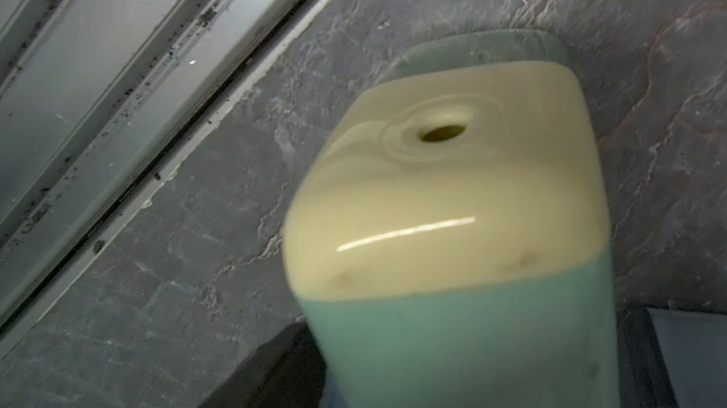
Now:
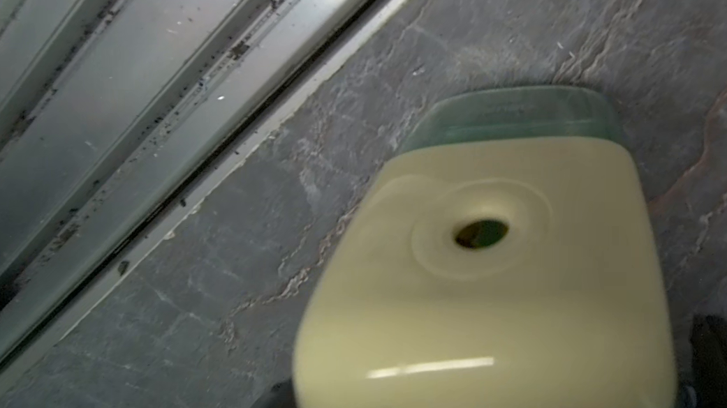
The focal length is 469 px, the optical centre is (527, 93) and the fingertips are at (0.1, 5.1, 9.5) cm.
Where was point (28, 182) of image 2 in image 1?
out of view
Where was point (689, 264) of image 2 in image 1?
[642, 193]
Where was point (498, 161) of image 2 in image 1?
[457, 83]
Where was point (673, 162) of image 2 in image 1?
[622, 98]
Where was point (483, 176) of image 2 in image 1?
[444, 94]
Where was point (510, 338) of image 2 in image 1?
[469, 196]
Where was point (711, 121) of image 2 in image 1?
[653, 57]
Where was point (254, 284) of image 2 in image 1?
[234, 247]
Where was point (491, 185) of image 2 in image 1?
[451, 99]
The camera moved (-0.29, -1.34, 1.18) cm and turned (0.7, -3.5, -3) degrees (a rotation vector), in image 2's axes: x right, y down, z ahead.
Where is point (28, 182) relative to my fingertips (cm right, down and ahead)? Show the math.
Same point in image 1: out of view, so can't triangulate
Depth by eye ≈ 15.7 cm
Right of the camera ≈ -16.7 cm
Down from the camera ≈ 2.8 cm
From the fingertips = (right, down, depth) - fingertips = (-16.7, 2.8, 15.7) - (0.1, 5.1, 9.5) = (-16.8, -2.3, 6.2) cm
Is that point where the fingertips would close? no
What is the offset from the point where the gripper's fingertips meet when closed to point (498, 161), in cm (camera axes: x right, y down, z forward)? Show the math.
Same point in image 1: (457, 83)
Lens distortion: small
Corrected for the turn = (457, 83) rotated by (-0.7, 3.5, 3) degrees = (487, 86)
Disparity in y = 86 - 161 = -75 px
Pixels from centre = 86 - 93 = -7 px
Depth = (focal length * move down - pixels from centre * move ahead) / disparity = (469 * (-1.34) - (-7) * 1.18) / (-75) = (-628.46 - (-8.26)) / (-75) = -620.2 / (-75) = 8.3 cm
Right of the camera = (x - centre x) * depth / focal length = (498 - 527) * 8.3 / 469 = -0.5 cm
Down from the camera = (y - centre y) * depth / focal length = (161 - 93) * 8.3 / 469 = 1.2 cm
From the fingertips = (right, down, depth) - fingertips = (-0.5, 1.2, 8.3) - (0.1, 5.1, 9.5) = (-0.6, -3.9, -1.2) cm
Is that point where the fingertips would close? no
